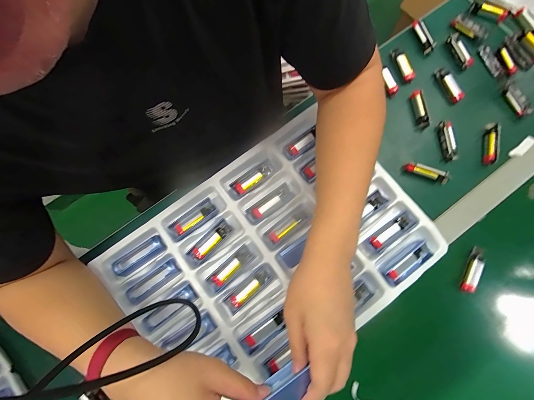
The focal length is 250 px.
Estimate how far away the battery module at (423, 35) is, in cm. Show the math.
Endpoints: (416, 20), (431, 51)
Real size ≈ 6.4 cm
Apparent size = √((431 − 416)² + (51 − 20)²) = 34 px
Depth = focal length × real size ÷ apparent size = 250 × 6.4 ÷ 34 = 47.1 cm
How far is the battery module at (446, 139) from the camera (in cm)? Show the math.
Endpoints: (443, 120), (451, 160)
Real size ≈ 6.8 cm
Apparent size = √((451 − 443)² + (160 − 120)²) = 41 px
Depth = focal length × real size ÷ apparent size = 250 × 6.8 ÷ 41 = 41.5 cm
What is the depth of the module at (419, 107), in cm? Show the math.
Endpoints: (415, 90), (424, 129)
Real size ≈ 6.9 cm
Apparent size = √((424 − 415)² + (129 − 90)²) = 40 px
Depth = focal length × real size ÷ apparent size = 250 × 6.9 ÷ 40 = 43.1 cm
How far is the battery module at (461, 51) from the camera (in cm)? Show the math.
Endpoints: (450, 35), (469, 67)
Real size ≈ 6.7 cm
Apparent size = √((469 − 450)² + (67 − 35)²) = 37 px
Depth = focal length × real size ÷ apparent size = 250 × 6.7 ÷ 37 = 45.3 cm
